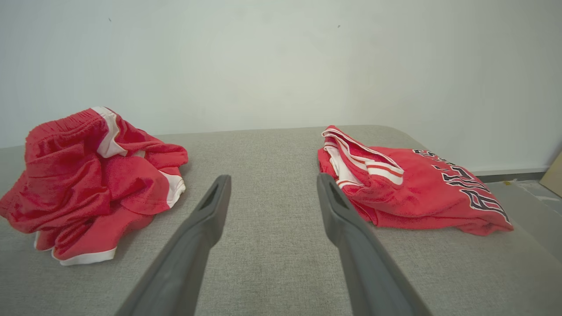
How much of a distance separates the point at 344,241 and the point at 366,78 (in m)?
0.637

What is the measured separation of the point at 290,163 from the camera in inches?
13.46

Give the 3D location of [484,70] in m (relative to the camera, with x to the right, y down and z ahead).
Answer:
(0.588, -0.299, 0.596)

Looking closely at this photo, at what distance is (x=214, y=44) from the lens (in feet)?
1.791

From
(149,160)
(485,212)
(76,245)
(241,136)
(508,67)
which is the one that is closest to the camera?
(76,245)

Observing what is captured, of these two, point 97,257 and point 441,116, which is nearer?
point 97,257

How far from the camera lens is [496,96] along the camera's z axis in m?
0.635

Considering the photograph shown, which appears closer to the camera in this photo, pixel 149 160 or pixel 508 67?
pixel 149 160

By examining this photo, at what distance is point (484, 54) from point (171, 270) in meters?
0.867

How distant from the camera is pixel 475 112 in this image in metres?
0.660

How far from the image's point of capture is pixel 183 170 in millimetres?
329

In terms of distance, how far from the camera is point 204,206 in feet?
0.293

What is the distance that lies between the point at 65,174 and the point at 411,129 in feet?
2.637

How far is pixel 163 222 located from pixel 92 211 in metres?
0.067

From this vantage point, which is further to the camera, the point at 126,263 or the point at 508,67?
the point at 508,67

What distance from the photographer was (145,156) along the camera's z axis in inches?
11.20

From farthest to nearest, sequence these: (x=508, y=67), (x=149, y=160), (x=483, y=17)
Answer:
(x=508, y=67), (x=483, y=17), (x=149, y=160)

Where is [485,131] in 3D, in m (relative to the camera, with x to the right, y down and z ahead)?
(0.681, -0.141, 0.693)

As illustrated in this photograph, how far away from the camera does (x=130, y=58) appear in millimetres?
551

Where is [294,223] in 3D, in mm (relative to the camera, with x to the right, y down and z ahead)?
(15, 56, 245)

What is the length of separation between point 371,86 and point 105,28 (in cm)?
71.1

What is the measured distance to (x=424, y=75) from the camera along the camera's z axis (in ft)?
1.976

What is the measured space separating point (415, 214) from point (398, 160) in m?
0.088
